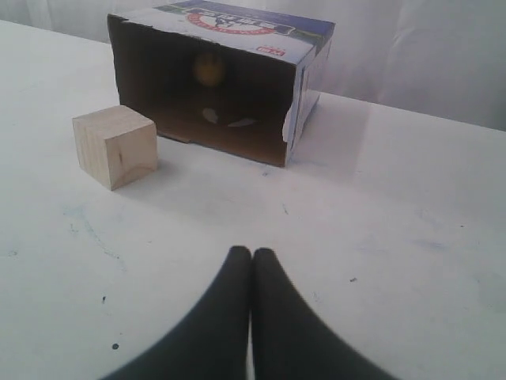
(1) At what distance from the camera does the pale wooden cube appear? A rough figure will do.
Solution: 387 mm
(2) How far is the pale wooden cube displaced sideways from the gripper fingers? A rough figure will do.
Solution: left by 132 mm
